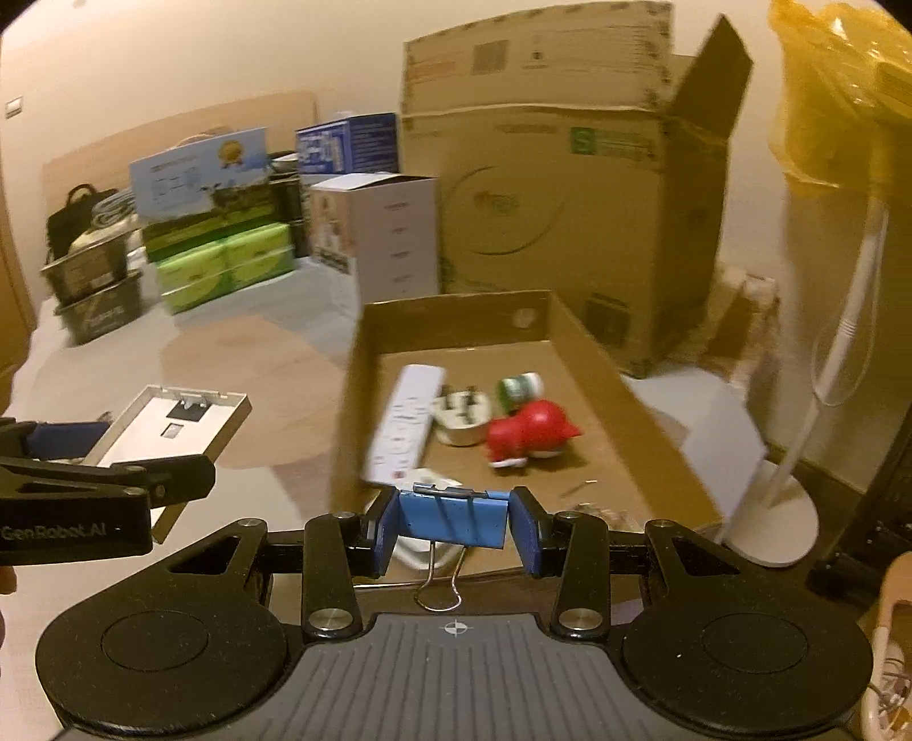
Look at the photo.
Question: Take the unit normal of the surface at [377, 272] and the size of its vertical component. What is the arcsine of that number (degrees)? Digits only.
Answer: 1

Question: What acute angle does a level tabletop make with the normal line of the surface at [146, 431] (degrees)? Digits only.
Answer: 86

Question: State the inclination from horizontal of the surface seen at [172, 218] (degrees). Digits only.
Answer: 90

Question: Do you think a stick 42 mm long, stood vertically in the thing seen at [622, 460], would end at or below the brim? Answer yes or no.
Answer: yes

